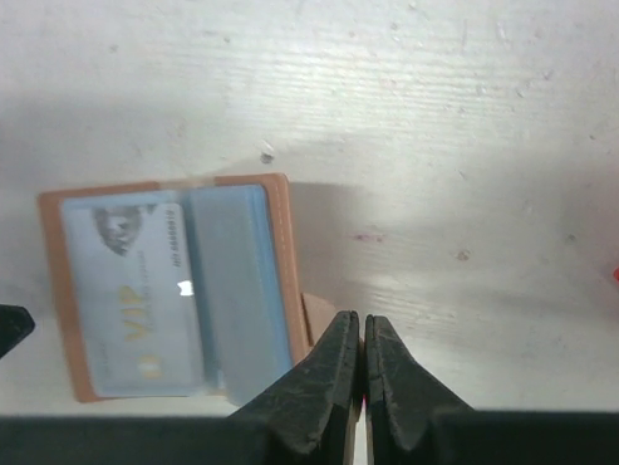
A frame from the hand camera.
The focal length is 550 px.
In the real world, the longest dimension of the white VIP card at [126, 233] is about 0.092 m.
